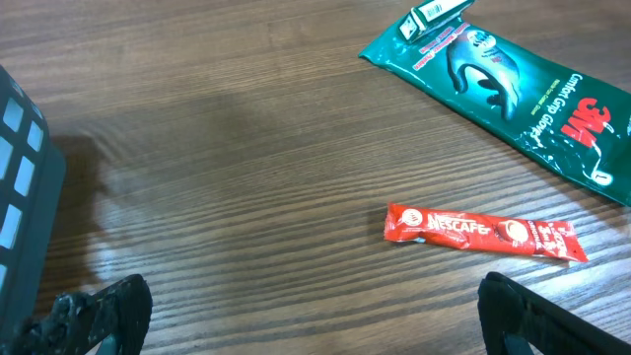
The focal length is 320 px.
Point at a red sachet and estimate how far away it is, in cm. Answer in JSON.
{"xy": [456, 230], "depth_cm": 24.6}
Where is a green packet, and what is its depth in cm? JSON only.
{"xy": [557, 112], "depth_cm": 30.0}
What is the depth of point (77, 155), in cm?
27.9
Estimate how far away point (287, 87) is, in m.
0.325
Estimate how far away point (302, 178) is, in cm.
27.4
